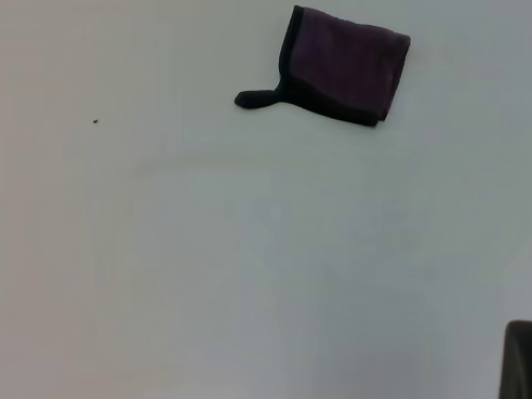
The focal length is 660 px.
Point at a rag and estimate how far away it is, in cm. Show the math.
Pixel: (346, 65)
Edges: (311, 112), (337, 18)
Apparent size = √((337 − 311)² + (112 − 18)²) = 98 px
Real size ≈ 9.2 cm
Depth = focal length × real size ÷ apparent size = 660 × 9.2 ÷ 98 = 62.0 cm
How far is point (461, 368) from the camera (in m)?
0.49
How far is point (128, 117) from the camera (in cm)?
58.6
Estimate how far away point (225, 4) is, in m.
0.66
